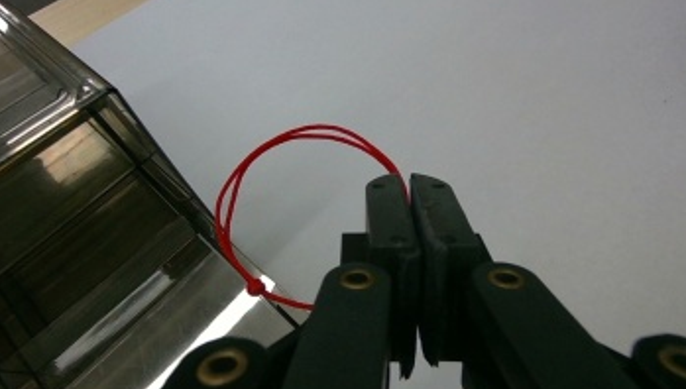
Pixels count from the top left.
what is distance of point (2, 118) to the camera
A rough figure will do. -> 5 inches
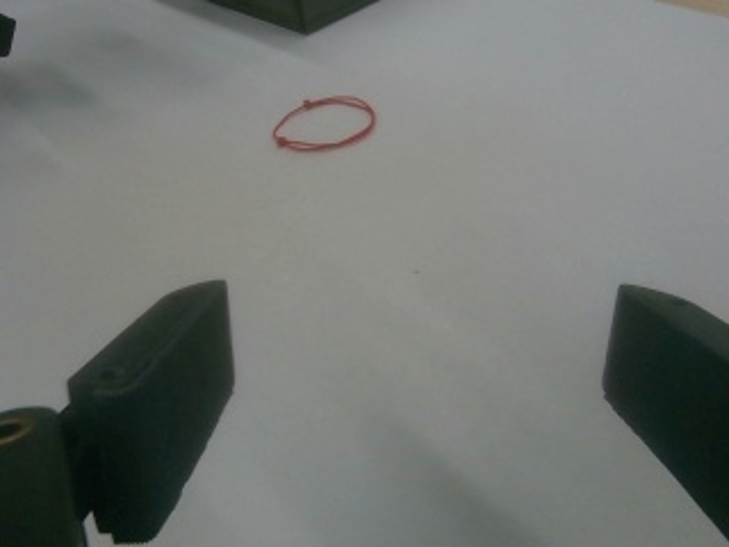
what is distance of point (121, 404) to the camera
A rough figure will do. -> 3 inches
